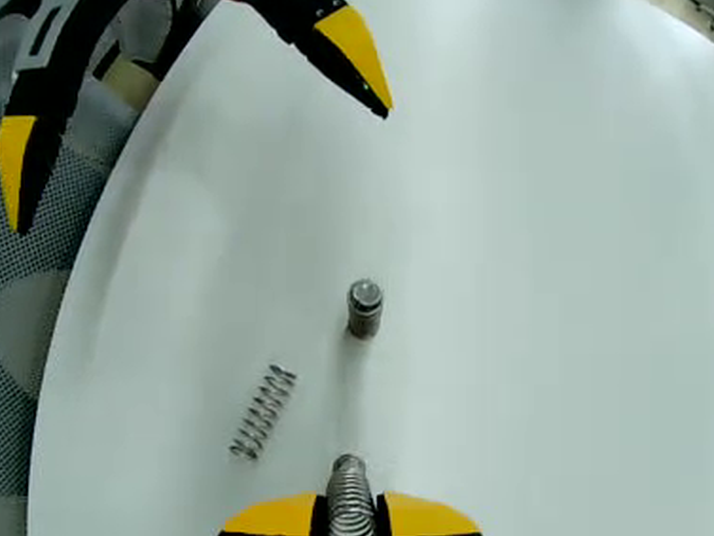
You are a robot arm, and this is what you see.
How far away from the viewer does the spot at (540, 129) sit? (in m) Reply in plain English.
In camera coordinates, the spot at (540, 129) has a depth of 0.277 m.

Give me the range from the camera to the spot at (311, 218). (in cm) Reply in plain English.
Seen from the camera, the spot at (311, 218) lies at a depth of 24.2 cm.

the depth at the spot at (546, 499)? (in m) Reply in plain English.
Looking through the camera, the spot at (546, 499) is about 0.181 m away.

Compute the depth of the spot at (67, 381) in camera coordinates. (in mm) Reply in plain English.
From the lens, the spot at (67, 381) is about 200 mm away.

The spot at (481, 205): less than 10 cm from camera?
No.

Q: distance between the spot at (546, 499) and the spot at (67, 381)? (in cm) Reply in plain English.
In the real scene, the spot at (546, 499) and the spot at (67, 381) are separated by 30.3 cm, point to point.

